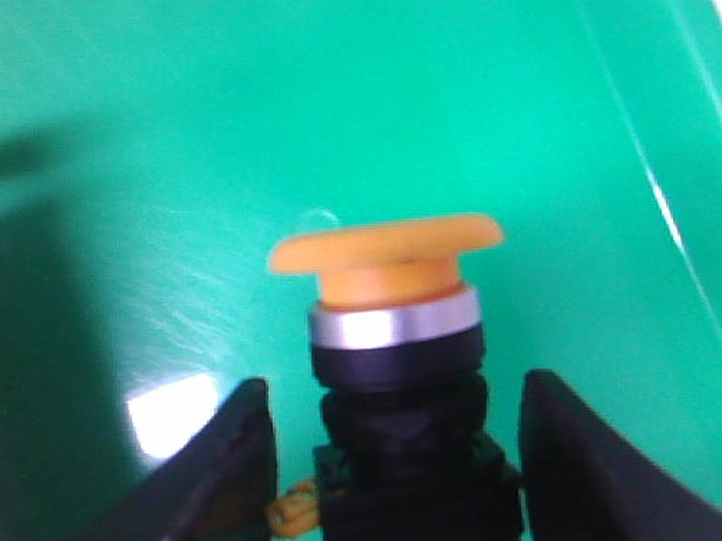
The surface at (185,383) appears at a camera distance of 200 mm.
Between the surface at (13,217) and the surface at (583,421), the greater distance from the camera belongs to the surface at (13,217).
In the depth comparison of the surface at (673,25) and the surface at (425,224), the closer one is the surface at (425,224).
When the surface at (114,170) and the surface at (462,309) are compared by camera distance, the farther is the surface at (114,170).
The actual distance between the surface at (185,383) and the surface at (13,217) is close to 66 mm.
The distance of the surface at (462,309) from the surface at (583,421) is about 23 mm.
